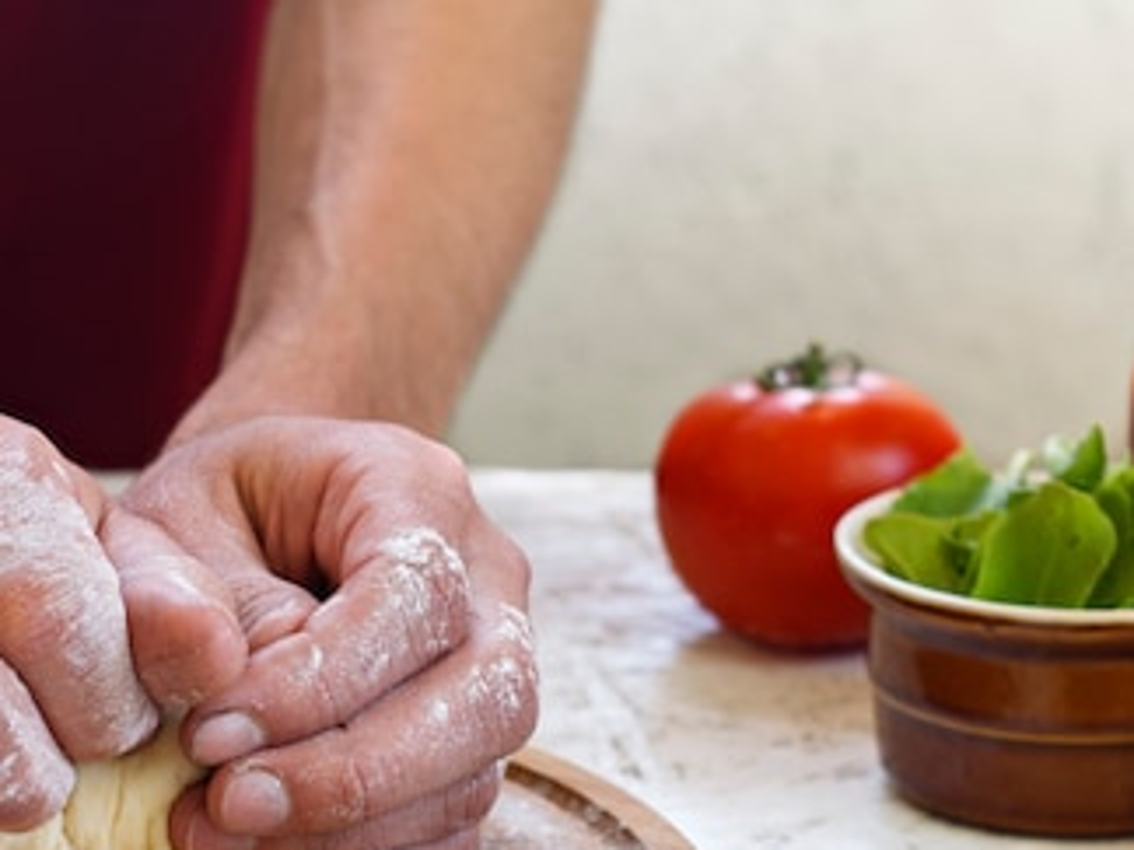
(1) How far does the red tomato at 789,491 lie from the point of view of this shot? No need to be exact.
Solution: Around 1.3 meters
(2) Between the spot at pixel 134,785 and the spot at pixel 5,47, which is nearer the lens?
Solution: The spot at pixel 134,785
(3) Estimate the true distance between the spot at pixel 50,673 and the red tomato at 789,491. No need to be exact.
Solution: Around 0.3 meters
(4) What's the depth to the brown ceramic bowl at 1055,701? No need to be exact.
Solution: Around 1.2 meters
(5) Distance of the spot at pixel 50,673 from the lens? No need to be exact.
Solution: Around 1.0 meters
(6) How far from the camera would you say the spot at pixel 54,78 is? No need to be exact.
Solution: Around 1.5 meters
